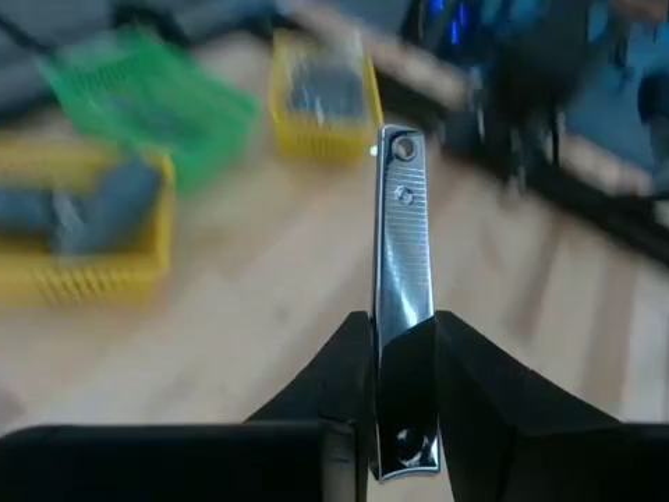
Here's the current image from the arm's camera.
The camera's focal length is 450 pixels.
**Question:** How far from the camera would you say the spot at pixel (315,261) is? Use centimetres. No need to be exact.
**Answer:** I'd estimate 40 cm.

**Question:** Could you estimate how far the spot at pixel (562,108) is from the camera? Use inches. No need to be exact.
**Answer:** 19 in.

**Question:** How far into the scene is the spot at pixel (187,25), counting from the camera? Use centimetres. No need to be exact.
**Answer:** 55 cm.

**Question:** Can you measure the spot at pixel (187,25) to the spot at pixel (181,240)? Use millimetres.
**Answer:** roughly 306 mm

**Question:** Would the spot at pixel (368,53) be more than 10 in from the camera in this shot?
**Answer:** Yes

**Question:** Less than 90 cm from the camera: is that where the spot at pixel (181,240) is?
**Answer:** Yes

